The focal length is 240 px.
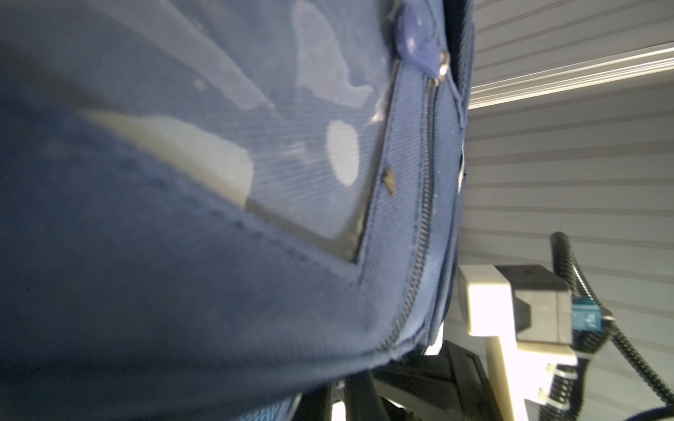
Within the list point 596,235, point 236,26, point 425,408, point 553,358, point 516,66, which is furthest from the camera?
point 516,66

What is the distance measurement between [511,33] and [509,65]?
9.1 centimetres

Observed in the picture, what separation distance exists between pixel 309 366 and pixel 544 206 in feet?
2.198

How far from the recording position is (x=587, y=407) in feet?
1.524

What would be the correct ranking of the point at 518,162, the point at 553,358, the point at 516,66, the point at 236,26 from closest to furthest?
1. the point at 236,26
2. the point at 553,358
3. the point at 516,66
4. the point at 518,162

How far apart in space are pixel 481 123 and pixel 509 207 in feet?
0.746

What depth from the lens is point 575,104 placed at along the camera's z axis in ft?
1.730

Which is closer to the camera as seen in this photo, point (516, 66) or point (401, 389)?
point (401, 389)

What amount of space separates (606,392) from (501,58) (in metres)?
0.662

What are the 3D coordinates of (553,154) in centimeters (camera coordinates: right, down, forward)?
(49.7, -11.9, 54.1)

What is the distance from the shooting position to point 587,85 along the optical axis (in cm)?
51.6

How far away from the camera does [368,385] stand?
0.066 m

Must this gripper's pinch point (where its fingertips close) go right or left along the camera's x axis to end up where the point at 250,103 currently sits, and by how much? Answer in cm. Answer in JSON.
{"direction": "left", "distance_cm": 1.8}

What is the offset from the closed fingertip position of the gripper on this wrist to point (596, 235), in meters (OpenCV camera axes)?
(0.531, -0.002, 0.387)

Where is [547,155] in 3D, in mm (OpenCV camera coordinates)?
(489, -119, 548)

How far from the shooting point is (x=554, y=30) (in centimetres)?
44.0

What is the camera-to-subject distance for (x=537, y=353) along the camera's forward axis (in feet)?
0.386

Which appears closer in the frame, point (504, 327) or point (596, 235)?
point (504, 327)

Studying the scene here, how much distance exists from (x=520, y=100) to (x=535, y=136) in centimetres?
9.8

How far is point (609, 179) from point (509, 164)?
174 mm

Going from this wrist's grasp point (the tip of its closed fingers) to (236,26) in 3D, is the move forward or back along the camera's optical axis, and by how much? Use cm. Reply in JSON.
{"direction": "back", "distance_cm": 4.3}

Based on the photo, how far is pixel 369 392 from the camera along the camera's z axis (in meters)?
0.064

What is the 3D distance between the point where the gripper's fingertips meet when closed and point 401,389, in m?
0.086

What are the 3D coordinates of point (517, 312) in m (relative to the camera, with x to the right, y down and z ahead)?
(0.091, 0.048, 0.119)

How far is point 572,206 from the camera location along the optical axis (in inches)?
20.05

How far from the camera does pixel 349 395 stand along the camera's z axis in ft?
0.207

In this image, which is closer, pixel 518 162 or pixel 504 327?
pixel 504 327
